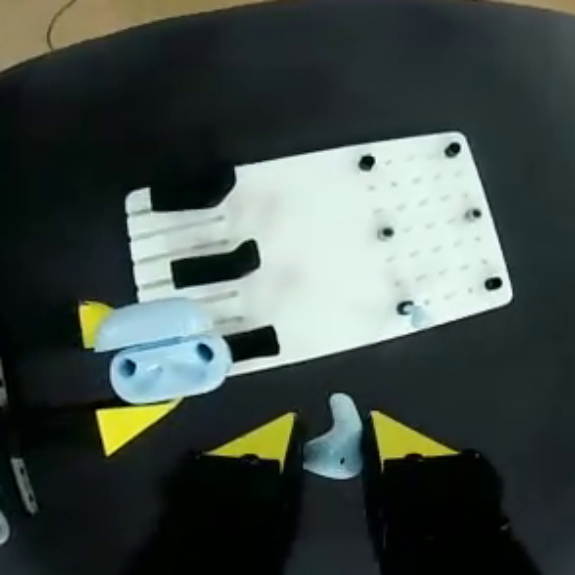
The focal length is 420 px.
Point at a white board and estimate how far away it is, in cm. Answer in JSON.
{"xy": [315, 245], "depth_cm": 31.7}
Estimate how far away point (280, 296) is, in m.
0.31
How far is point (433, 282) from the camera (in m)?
0.33
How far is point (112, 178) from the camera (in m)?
0.31
